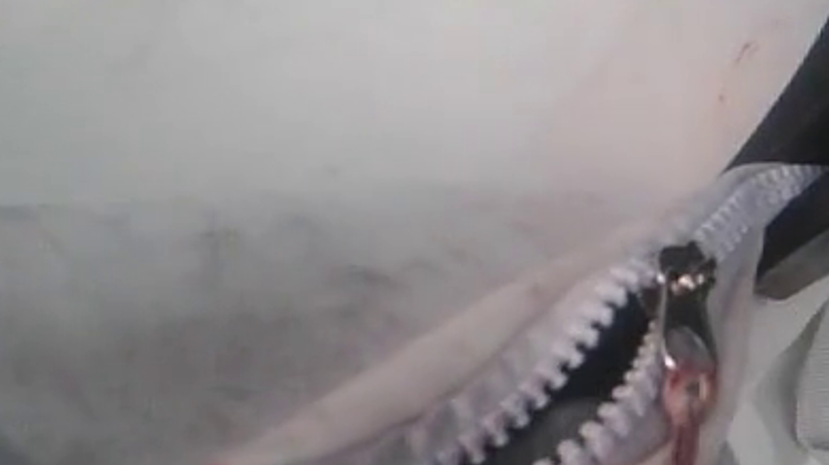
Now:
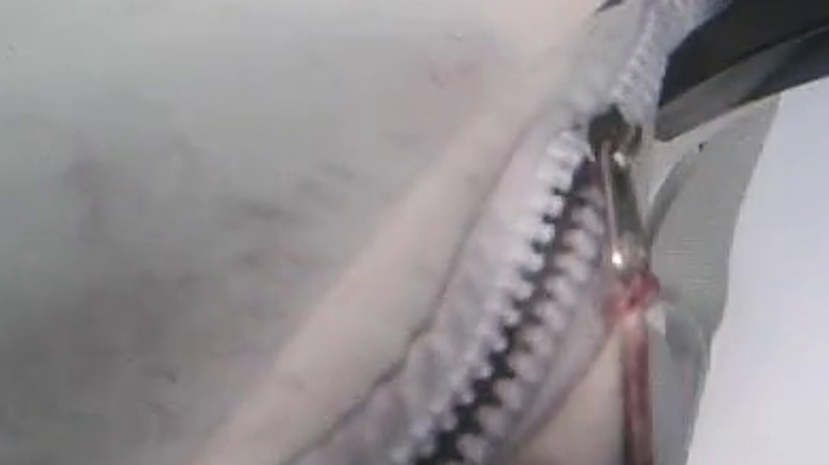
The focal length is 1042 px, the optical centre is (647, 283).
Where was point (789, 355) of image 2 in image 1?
out of view
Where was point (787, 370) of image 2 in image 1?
out of view
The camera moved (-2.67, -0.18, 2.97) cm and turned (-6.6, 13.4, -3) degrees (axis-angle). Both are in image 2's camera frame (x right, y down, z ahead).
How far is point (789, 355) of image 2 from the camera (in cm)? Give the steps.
In image 1: out of view, so can't triangulate
Estimated depth ≈ 43.0 cm
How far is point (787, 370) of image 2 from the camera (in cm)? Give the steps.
In image 1: out of view, so can't triangulate
Estimated depth ≈ 42.7 cm
